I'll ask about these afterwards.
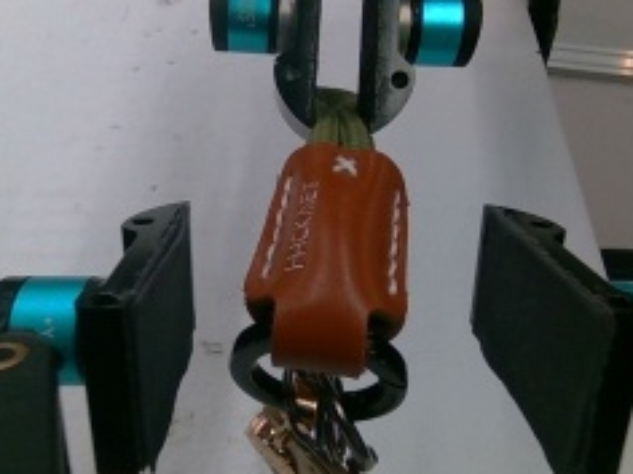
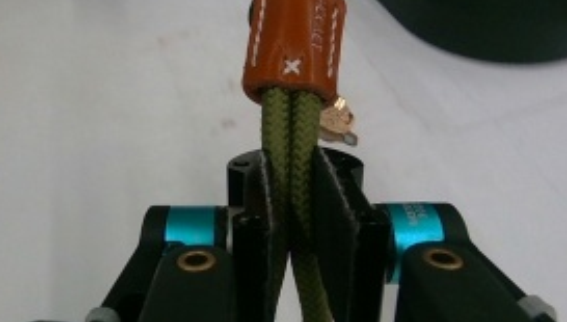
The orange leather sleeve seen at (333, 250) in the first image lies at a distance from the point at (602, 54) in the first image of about 132.8 centimeters.
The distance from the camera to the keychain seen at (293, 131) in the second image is 9.2 centimeters.
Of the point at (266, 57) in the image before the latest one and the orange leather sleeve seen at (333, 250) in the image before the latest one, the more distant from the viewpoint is the point at (266, 57) in the image before the latest one.
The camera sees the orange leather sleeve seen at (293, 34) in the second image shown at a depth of 9.3 centimeters.
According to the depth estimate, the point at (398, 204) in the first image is 9.5 centimeters from the camera.
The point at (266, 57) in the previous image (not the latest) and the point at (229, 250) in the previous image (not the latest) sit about 12.4 centimeters from each other.
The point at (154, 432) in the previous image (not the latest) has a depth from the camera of 8.2 centimeters.
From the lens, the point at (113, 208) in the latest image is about 23.4 centimeters away.
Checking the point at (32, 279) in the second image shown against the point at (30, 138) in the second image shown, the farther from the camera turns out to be the point at (30, 138) in the second image shown.
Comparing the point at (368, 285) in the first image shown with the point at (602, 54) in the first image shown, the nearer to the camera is the point at (368, 285) in the first image shown.
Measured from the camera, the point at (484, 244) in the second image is 21.4 centimeters away.
